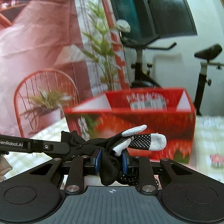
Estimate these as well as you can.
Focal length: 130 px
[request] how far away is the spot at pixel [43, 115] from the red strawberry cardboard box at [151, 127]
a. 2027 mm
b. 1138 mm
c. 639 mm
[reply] c
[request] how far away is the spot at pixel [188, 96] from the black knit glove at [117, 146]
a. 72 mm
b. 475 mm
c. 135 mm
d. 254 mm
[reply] d
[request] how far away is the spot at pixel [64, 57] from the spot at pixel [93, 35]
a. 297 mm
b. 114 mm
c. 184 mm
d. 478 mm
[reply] a
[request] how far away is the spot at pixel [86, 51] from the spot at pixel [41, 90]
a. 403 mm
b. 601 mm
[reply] a
